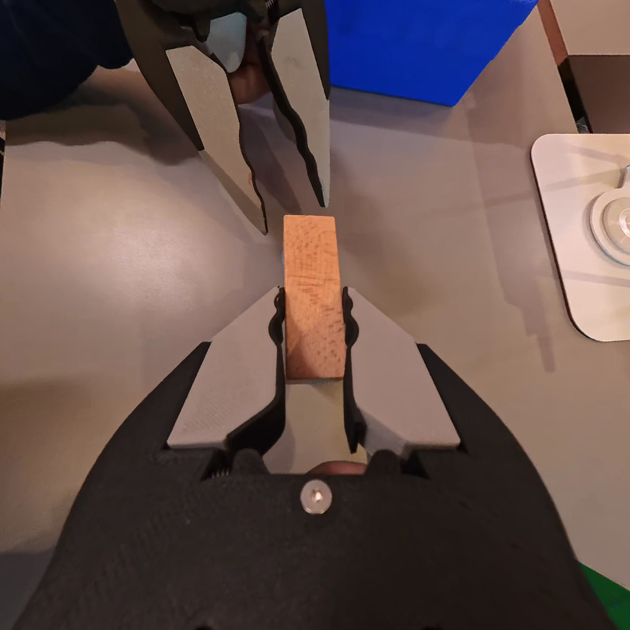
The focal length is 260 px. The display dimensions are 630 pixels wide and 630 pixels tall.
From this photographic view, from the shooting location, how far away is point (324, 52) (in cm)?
14.9

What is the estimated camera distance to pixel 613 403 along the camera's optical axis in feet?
0.80

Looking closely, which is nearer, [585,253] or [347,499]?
[347,499]

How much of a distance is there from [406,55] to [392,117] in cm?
4.8

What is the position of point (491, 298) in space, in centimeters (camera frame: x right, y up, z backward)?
(16.8, 1.6, -25.2)

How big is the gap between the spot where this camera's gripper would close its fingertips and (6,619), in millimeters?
304

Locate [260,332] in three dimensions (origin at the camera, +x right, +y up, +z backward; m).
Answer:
(-0.020, -0.007, -0.099)

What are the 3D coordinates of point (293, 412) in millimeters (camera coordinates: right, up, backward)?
(-18, -81, -218)

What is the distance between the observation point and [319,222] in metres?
0.15

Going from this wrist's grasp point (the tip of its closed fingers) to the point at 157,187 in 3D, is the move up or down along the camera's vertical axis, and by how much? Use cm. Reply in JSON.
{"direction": "up", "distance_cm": 10.3}

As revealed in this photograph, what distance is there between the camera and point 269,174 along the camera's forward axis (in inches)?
10.06

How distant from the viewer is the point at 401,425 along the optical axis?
6.7cm

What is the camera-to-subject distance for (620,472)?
0.23 meters

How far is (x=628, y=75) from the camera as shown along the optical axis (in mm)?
320

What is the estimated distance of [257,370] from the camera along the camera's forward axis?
82 millimetres

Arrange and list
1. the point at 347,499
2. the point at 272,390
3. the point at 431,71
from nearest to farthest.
the point at 347,499, the point at 272,390, the point at 431,71

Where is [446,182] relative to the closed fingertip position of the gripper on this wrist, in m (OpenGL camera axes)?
(0.135, 0.121, -0.119)

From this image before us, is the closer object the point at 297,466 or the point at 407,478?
the point at 407,478

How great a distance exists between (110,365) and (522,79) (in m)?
0.52

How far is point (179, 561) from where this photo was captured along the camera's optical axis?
0.04 m

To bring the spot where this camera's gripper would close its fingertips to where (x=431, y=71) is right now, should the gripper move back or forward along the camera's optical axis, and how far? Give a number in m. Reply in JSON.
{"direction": "forward", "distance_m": 0.099}

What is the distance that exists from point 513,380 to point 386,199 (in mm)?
206

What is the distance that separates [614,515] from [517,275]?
219mm

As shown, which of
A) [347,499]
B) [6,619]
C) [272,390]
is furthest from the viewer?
[6,619]

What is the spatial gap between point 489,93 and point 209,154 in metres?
0.33

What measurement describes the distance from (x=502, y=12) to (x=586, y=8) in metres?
0.29

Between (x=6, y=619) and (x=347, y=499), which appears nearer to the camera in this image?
(x=347, y=499)
